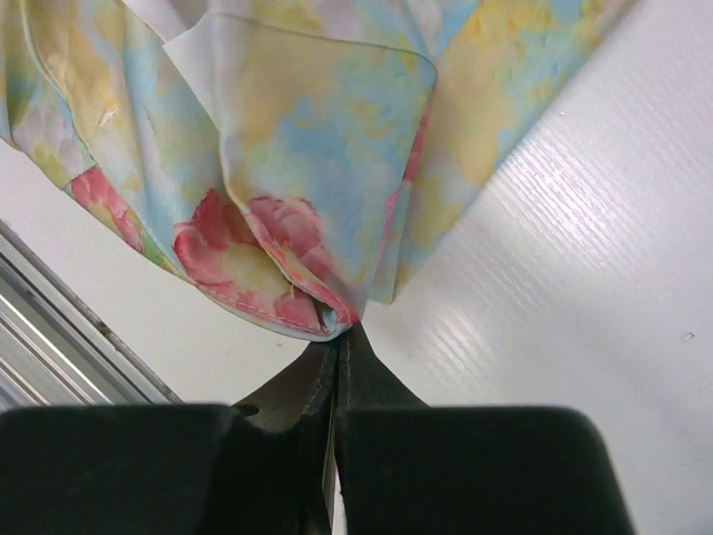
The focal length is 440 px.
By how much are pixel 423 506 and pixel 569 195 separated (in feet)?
0.629

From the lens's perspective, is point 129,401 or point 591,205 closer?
point 591,205

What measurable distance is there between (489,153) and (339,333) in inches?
4.48

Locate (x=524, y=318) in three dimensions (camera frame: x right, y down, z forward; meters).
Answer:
(0.080, 0.023, 0.211)

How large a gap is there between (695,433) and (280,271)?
21.9 cm

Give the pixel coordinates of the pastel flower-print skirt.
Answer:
(300, 134)

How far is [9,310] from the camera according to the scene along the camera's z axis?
0.278 meters

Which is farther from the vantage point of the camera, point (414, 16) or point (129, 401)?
point (129, 401)

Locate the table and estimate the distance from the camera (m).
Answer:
[557, 278], 0.203 m

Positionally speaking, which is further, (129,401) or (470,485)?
(129,401)

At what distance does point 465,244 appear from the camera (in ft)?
0.680

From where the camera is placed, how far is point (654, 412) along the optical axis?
21.1 centimetres

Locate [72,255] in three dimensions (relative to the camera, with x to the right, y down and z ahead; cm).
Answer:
(-16.8, -0.9, 25.6)

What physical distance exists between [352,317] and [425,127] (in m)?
0.098

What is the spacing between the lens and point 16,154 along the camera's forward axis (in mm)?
245

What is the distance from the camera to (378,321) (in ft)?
0.744

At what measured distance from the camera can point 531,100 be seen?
7.03 inches

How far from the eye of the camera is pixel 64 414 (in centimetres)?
3.4

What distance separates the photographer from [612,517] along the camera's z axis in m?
0.029
